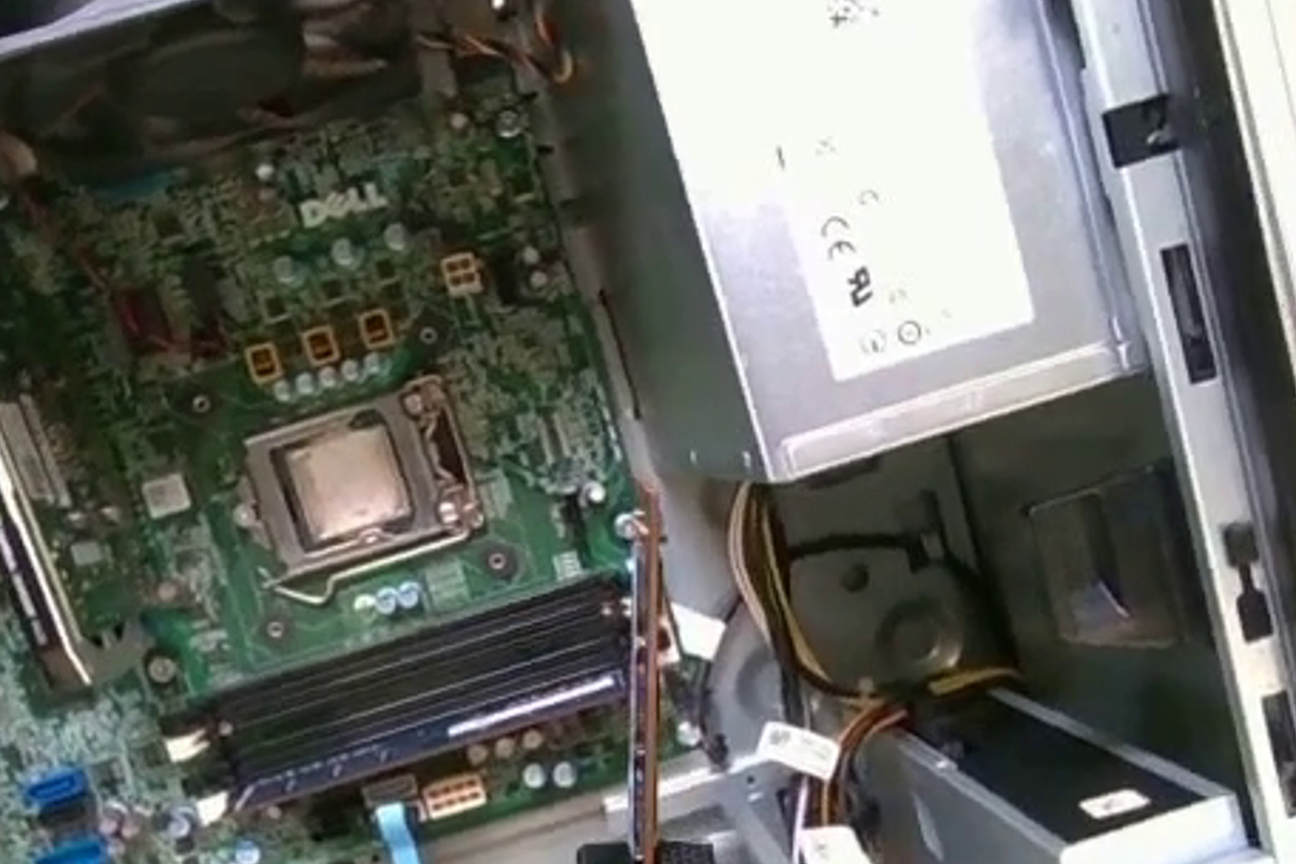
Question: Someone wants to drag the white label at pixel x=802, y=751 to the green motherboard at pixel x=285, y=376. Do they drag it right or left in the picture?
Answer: left

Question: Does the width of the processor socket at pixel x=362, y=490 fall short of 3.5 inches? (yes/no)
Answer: Yes

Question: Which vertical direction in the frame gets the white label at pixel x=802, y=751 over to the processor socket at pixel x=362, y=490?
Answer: up

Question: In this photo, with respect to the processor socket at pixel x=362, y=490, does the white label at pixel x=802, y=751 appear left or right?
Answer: right

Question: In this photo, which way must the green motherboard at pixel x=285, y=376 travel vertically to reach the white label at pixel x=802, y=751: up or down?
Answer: down

